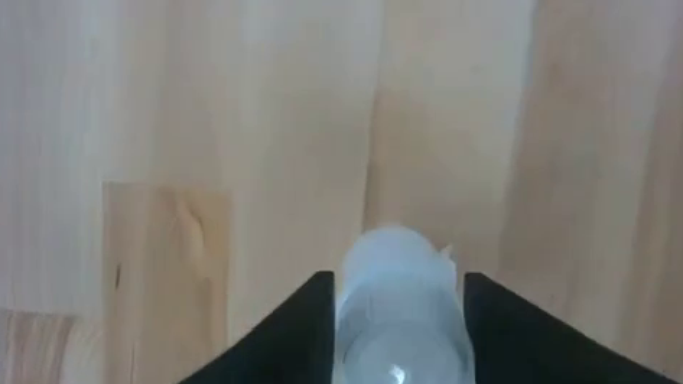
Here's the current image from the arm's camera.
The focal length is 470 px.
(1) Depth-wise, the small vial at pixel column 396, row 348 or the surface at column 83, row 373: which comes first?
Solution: The small vial at pixel column 396, row 348 is in front.
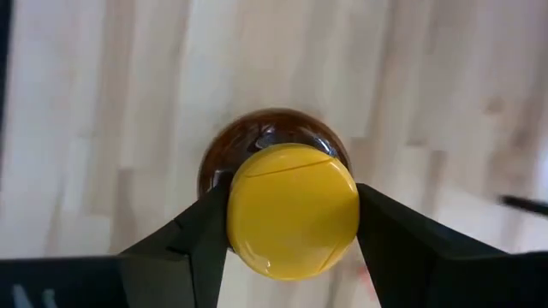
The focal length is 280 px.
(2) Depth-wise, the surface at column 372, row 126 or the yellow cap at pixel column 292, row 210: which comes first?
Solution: The yellow cap at pixel column 292, row 210 is in front.
